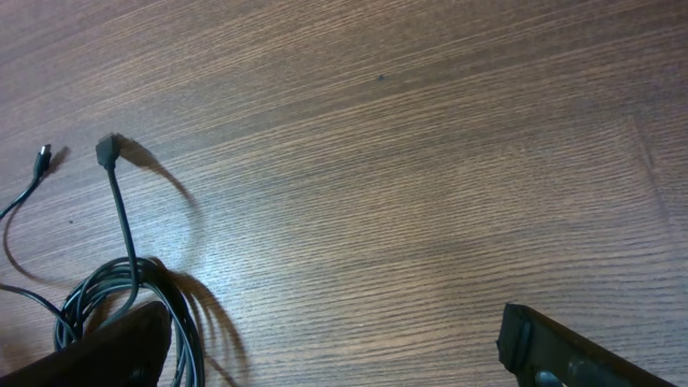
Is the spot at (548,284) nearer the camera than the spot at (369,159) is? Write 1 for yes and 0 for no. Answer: 1
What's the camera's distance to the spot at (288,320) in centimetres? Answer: About 20.9 cm from the camera.
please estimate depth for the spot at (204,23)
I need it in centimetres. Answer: Depth: 26.3 cm.
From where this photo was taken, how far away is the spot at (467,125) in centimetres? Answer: I'd estimate 20.4 cm.
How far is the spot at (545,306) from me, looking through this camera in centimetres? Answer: The depth is 17.9 cm.
